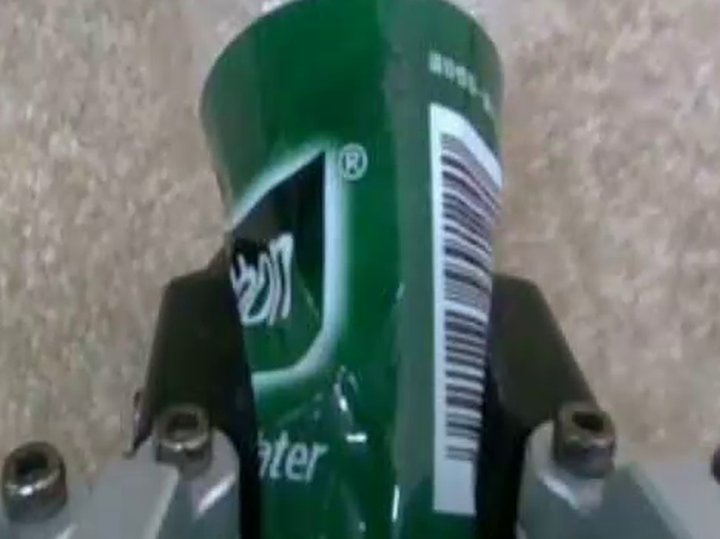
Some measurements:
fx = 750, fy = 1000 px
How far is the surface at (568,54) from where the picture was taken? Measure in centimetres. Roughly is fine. approx. 20 centimetres
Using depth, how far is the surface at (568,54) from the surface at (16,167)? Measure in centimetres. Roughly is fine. approx. 14 centimetres
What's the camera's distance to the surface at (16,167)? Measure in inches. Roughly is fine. approx. 7 inches
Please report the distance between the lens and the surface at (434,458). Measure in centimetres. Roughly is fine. approx. 10 centimetres
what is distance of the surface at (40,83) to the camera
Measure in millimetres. approx. 173 millimetres
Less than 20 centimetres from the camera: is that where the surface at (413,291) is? yes
